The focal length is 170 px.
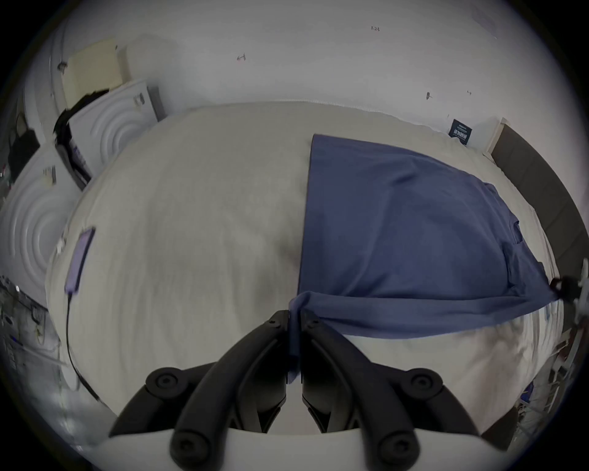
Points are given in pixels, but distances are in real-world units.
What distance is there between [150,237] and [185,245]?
0.07 metres

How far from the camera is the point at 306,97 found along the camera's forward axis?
2.312ft

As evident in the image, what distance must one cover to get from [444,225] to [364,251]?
160 mm

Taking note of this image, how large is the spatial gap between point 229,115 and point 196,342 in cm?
61.4

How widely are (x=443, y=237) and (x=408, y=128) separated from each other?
55.3cm

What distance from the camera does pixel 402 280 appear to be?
162 mm

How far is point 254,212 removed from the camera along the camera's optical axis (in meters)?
0.23

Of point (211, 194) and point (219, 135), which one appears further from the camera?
point (219, 135)

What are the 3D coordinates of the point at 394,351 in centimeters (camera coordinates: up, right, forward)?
(-11.7, 10.1, 13.2)

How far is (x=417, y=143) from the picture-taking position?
1.312 feet

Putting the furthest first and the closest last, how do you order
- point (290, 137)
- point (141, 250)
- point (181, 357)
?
point (290, 137) → point (141, 250) → point (181, 357)

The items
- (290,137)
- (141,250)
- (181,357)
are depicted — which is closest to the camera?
(181,357)

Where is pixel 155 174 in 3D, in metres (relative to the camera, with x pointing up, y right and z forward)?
(0.137, -0.306, 0.288)

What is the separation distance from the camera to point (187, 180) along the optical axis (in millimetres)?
266

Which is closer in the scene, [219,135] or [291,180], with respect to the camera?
[291,180]

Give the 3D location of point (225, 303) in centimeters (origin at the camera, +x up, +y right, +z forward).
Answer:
(-7.0, -7.2, 16.4)

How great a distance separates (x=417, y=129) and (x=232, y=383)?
0.84 meters

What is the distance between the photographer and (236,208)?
0.23m

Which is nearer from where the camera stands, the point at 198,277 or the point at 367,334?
the point at 367,334

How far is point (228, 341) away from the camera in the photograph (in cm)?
14.4

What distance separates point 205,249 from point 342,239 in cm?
16.4

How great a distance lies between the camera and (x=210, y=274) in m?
0.18

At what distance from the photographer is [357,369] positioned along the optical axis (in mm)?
51
